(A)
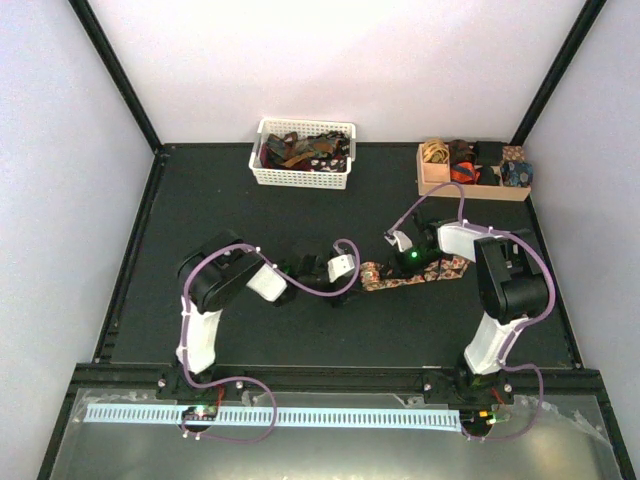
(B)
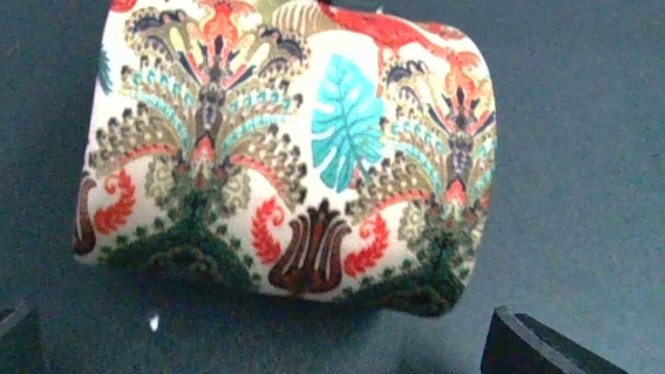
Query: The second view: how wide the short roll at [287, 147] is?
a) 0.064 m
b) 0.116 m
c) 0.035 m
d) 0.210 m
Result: a)
